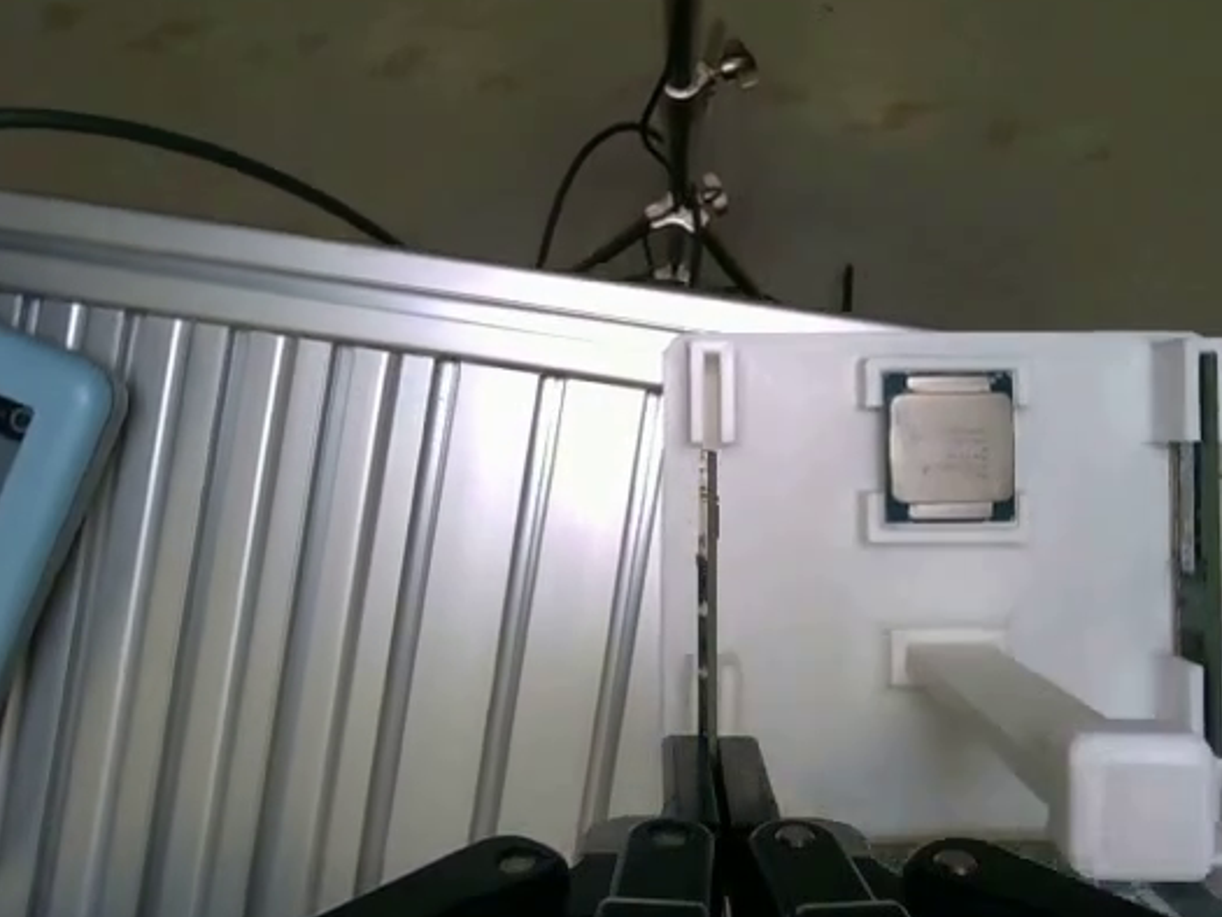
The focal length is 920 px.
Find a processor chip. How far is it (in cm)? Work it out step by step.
Position in the image: (950, 459)
Edges: (949, 375), (949, 522)
Size in pixels = 522 − 375 = 147 px
Actual size ≈ 5.1 cm
Distance from the camera = focal length × actual size / size in pixels = 920 × 5.1 / 147 = 31.9 cm
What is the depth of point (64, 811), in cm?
33.6
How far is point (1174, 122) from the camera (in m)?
1.21
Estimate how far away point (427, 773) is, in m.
0.34
